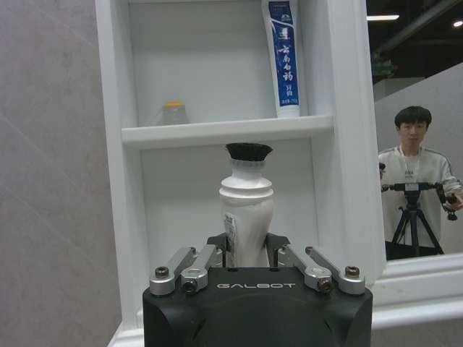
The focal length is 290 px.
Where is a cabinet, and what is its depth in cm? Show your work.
Location: (217, 133)
Endpoints: (109, 171), (376, 156)
Size in pixels = √((376 − 109)² + (171 − 156)²) = 267 px
Physical size ≈ 32.1 cm
Distance = focal length × physical size ÷ size in pixels = 290 × 32.1 ÷ 267 = 34.9 cm
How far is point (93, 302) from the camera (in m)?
0.436
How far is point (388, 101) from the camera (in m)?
0.357
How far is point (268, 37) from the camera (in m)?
0.410
